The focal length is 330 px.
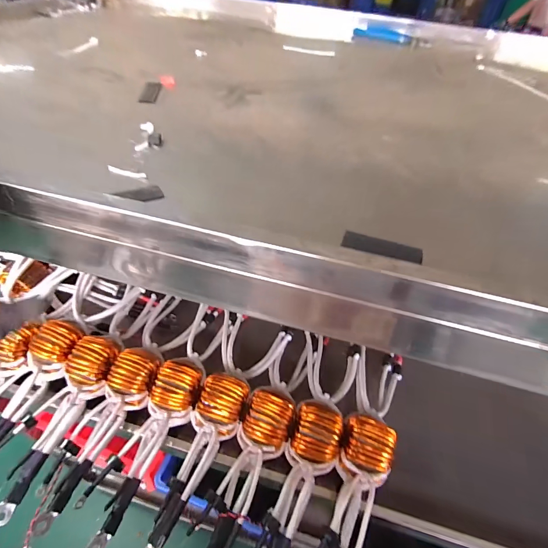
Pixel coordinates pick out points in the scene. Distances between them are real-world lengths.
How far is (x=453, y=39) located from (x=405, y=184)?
1.997 feet

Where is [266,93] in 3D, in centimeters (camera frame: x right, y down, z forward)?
(-1.1, -20.6, 40.7)

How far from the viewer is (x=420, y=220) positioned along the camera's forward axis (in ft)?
0.783

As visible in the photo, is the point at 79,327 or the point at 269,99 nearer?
the point at 269,99

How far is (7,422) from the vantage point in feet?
1.362

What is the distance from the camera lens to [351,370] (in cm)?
55.1

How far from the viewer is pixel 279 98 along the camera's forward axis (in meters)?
0.398

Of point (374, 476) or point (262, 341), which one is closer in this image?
point (374, 476)

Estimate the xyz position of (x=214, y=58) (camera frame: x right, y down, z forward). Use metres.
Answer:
(-0.088, -0.306, 0.503)

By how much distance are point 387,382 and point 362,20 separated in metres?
0.733

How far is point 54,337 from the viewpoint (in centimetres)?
47.4

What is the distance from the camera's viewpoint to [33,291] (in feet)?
1.806

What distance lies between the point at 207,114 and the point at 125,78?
133 millimetres

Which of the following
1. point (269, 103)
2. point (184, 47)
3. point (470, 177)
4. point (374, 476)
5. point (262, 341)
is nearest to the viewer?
point (470, 177)

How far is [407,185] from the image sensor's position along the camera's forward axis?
279 millimetres

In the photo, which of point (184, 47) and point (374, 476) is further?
point (184, 47)

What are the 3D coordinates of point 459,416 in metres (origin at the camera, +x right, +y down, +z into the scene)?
(0.368, 0.289, 0.674)

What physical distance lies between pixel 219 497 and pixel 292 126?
1.418 ft

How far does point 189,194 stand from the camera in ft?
0.782

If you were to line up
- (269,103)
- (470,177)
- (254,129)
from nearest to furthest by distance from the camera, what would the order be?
(470,177)
(254,129)
(269,103)

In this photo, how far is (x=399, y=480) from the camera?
2.057 ft

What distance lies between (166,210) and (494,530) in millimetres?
669

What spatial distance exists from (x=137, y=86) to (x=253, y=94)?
133 millimetres
